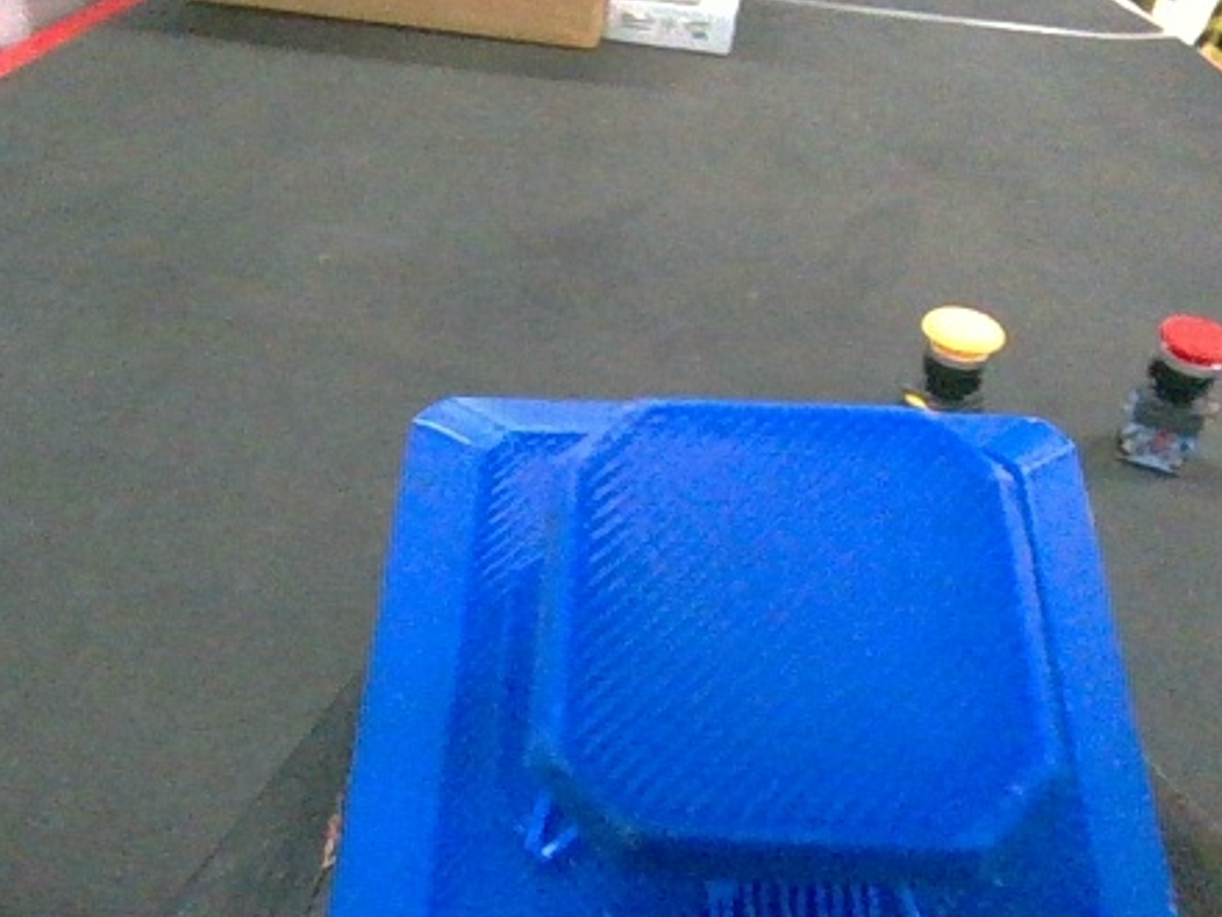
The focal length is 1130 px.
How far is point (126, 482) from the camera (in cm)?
53.1
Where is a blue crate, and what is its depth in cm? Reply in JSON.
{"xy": [748, 751], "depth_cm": 6.2}
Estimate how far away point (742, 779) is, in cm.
6.1
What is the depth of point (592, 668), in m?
0.063
